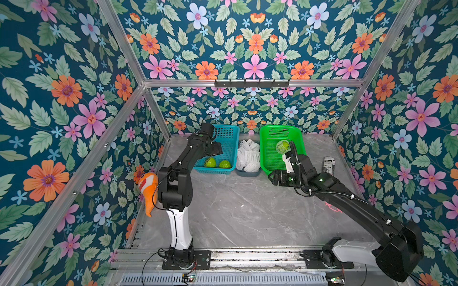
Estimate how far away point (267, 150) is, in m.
1.127
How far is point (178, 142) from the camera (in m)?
1.211
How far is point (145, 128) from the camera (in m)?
1.011
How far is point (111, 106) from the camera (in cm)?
75.5
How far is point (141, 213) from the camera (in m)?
0.931
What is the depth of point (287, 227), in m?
0.842
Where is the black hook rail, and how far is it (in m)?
(244, 84), 0.935 m
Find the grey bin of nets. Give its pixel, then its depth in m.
(240, 173), 1.011 m
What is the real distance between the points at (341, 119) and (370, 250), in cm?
86.3
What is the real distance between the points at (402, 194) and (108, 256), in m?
1.284
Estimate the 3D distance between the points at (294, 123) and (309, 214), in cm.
59.5
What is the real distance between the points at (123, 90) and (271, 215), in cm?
93.5
